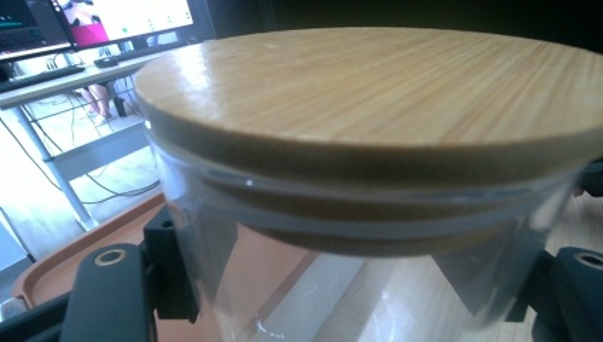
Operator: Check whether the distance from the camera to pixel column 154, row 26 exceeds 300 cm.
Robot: No.
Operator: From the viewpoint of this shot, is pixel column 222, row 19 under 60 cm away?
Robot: No.
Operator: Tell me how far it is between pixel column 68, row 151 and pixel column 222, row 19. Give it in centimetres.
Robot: 100.3 cm.
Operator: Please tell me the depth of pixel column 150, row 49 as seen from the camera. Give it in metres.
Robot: 1.603 m.
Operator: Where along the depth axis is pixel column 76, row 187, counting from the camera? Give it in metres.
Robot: 1.818 m.
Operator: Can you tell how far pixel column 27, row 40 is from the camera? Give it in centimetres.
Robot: 137.3 cm.
